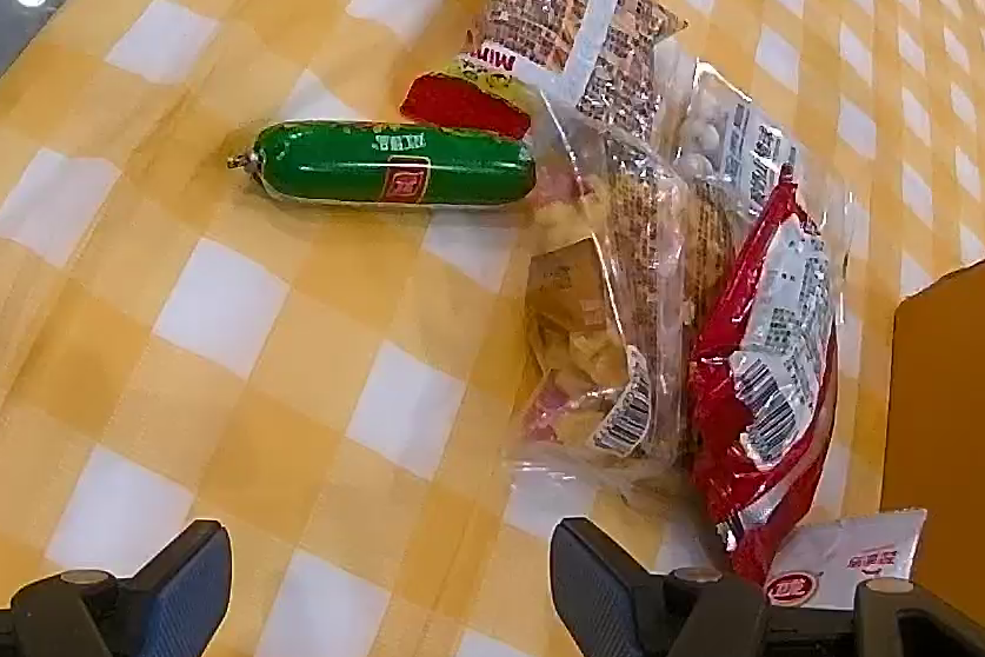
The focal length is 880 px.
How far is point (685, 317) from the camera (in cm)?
24.3
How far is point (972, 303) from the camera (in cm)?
30.9
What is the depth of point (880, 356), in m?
0.339
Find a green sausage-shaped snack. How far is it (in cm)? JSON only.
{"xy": [311, 161], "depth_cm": 22.7}
